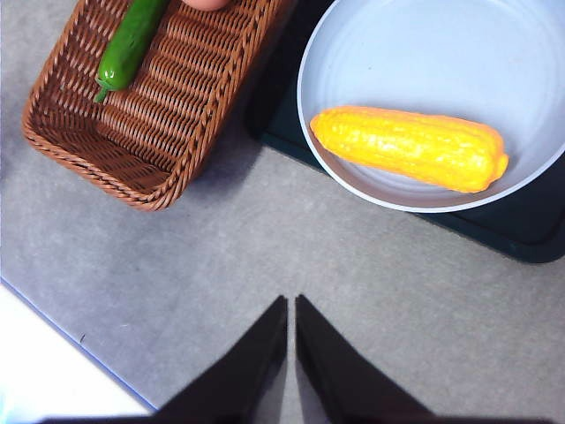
What is the longest dimension of the corn @ (410,148)? Answer in a sentence.
=> It comes to about 0.141 m.
The corn @ (410,148) — how wide is it in reality? Tell me briefly.
=> 0.043 m, roughly.
Who is nearer to the camera, the corn @ (410,148) or the light-blue plate @ (370,52)? Answer in a sentence.
=> The corn is nearer.
